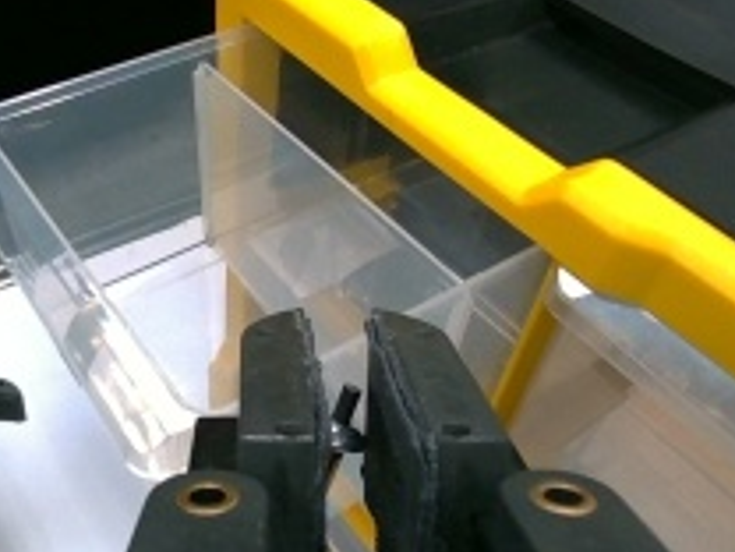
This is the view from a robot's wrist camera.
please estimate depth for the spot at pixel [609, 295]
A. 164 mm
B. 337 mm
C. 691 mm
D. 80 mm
A

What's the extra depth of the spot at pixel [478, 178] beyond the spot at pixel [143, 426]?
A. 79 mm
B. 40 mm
B

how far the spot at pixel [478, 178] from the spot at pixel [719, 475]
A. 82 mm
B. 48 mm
A

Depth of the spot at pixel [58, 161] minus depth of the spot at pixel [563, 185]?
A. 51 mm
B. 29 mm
A

